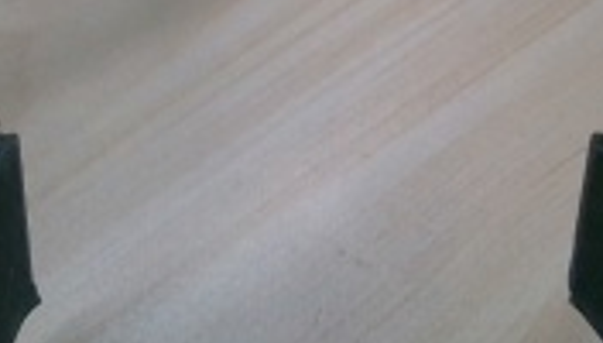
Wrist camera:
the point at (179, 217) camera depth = 137 mm
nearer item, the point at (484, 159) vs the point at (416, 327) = The point at (416, 327)
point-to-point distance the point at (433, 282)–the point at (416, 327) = 9 mm
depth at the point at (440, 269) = 141 mm
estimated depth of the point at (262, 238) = 138 mm
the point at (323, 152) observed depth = 149 mm
